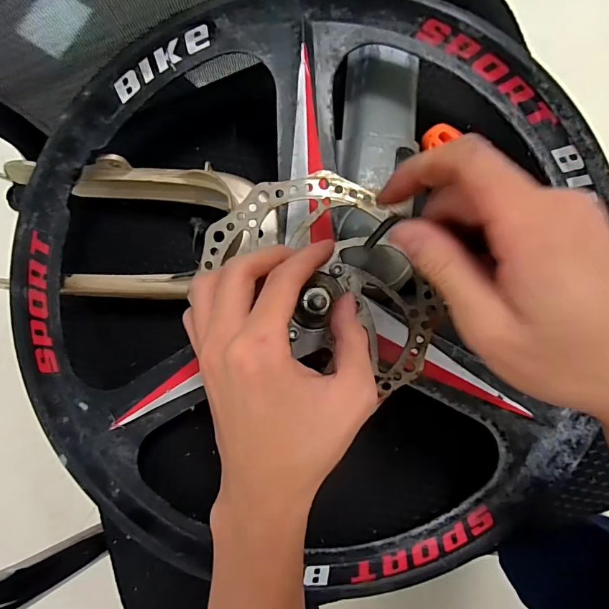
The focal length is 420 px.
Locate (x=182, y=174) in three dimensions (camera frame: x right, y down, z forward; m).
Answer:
(-0.092, -0.096, 0.313)

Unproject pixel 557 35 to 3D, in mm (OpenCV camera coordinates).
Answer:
(464, -497, 868)

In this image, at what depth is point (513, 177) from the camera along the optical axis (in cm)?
17.0

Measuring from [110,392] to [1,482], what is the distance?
929mm

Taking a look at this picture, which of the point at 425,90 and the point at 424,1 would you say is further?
the point at 425,90

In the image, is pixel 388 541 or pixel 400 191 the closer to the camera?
pixel 400 191

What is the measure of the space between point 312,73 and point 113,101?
0.137 meters

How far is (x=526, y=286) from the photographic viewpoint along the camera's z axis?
169 millimetres

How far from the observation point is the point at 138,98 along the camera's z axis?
0.974 feet

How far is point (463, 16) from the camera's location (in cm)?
29.4

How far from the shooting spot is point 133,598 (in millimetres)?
325

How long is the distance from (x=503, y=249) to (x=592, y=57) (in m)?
0.943

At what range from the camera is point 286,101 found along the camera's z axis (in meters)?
0.302

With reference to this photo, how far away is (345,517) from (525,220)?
0.858 ft

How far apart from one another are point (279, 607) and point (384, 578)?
0.424ft

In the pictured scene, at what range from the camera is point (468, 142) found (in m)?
0.173

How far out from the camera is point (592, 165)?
0.299 meters

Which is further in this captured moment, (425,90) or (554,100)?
(425,90)

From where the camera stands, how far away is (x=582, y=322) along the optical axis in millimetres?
169

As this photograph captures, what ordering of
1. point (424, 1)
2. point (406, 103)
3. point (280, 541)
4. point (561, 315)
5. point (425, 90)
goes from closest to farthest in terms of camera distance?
point (561, 315), point (280, 541), point (424, 1), point (406, 103), point (425, 90)

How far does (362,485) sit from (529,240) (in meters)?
0.240

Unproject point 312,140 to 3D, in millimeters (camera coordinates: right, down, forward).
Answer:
(4, -111, 298)

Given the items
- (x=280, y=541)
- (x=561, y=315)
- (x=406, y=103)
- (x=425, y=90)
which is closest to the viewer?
(x=561, y=315)
